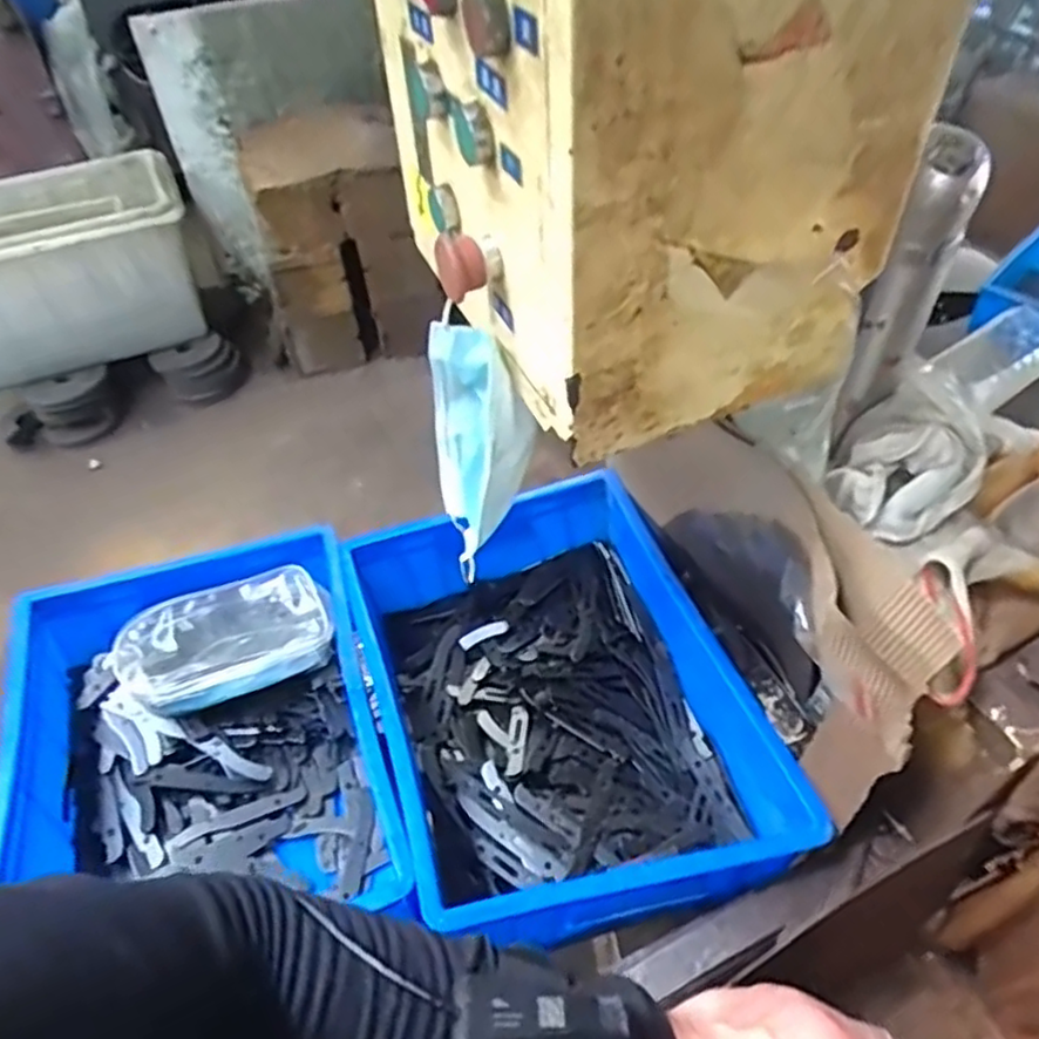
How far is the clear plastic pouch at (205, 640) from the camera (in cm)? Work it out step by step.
Edge pixels: (116, 679), (329, 605)
Physical size: about 22.1 cm
Size in pixels = sqrt((329 - 116)^2 + (679 - 605)^2) = 225 px
Focal length: about 770 px
Depth = focal length * physical size / size in pixels = 770 * 22.1 / 225 = 75.6 cm
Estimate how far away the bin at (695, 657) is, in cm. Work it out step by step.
Edge pixels: (523, 493), (641, 917)
Physical size: about 40.1 cm
Size in pixels = sqrt((641 - 523)^2 + (917 - 493)^2) = 440 px
Depth = focal length * physical size / size in pixels = 770 * 40.1 / 440 = 70.2 cm
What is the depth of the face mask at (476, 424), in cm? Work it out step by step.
Edge pixels: (448, 300), (473, 582)
Physical size: about 19.8 cm
Size in pixels = sqrt((473 - 448)^2 + (582 - 300)^2) = 283 px
Depth = focal length * physical size / size in pixels = 770 * 19.8 / 283 = 53.9 cm
